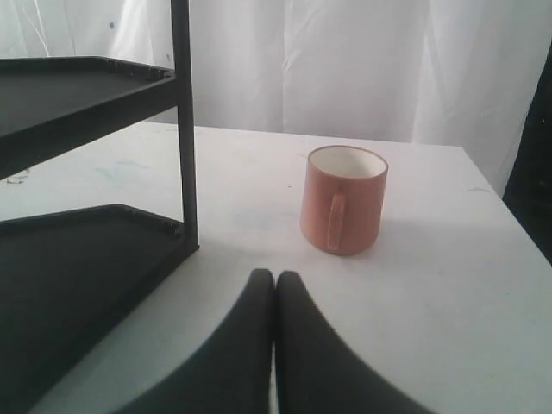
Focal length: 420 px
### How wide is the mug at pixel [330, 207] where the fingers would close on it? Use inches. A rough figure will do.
Around 3 inches

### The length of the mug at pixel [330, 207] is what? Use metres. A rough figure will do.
Around 0.12 metres

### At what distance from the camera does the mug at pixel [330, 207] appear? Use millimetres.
Around 408 millimetres

